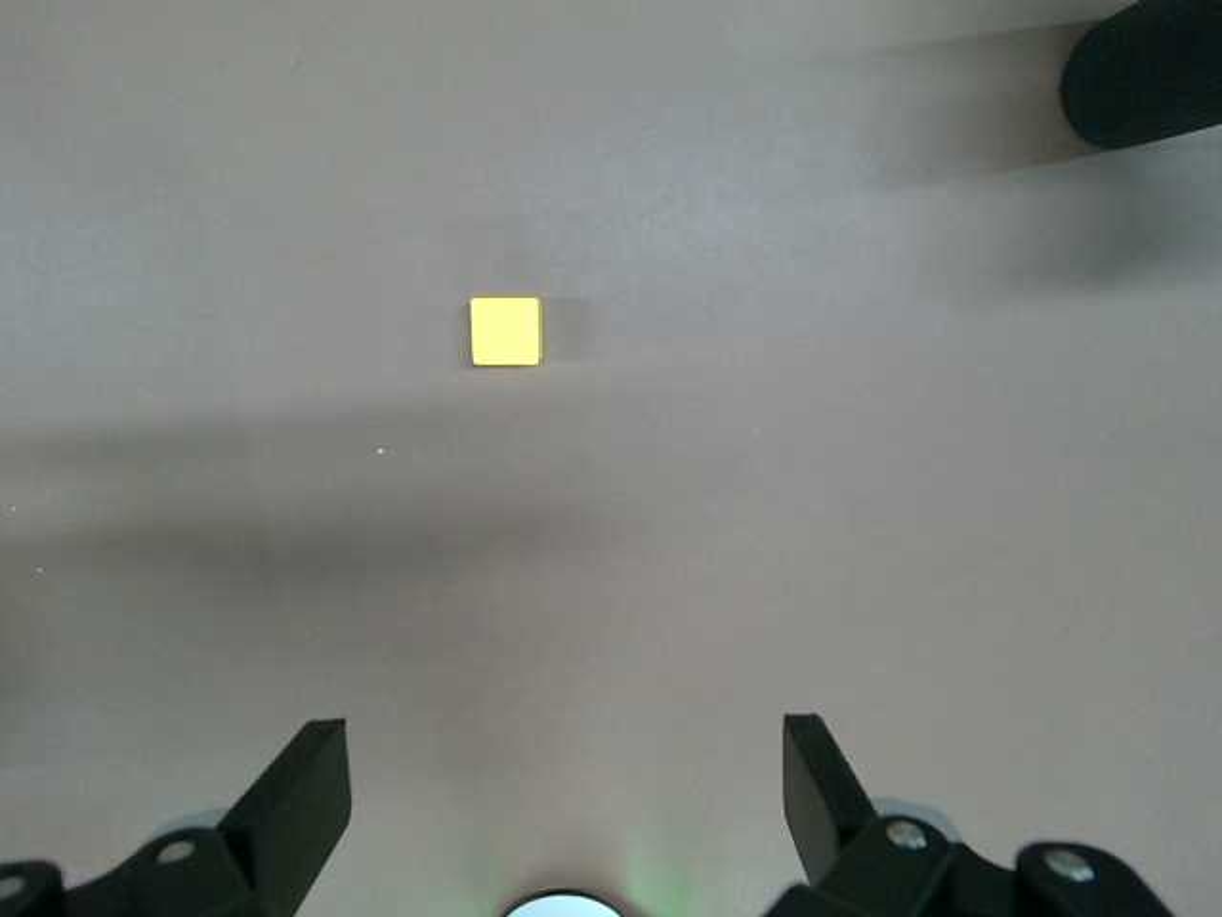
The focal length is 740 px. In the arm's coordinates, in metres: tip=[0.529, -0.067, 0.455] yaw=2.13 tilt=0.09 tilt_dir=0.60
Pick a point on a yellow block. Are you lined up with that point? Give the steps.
Yellow block: pixel (506, 331)
Going straight down, the gripper lands at: (594, 419)
Error right in the picture ≈ -0.062 m
Error up in the picture ≈ 0.074 m
Picture right, in the arm's axes = (cos(yaw), sin(yaw)) = (cos(2.13), sin(2.13)) = (-0.531, 0.848)
Picture up, in the arm's axes = (-sin(yaw), cos(yaw)) = (-0.848, -0.531)
Move = error right × picture right + error up × picture up = -0.062 × (-0.531, 0.848) + 0.074 × (-0.848, -0.531) = (-0.030, -0.092) m
Goal = tip + move = (0.529, -0.067) + (-0.030, -0.092) = (0.499, -0.159) m
Distance to move = √((-0.030)² + (-0.092)²) = 0.097 m
Lined up (within 0.02 m)? 0.097 ≥ 0.02, so no
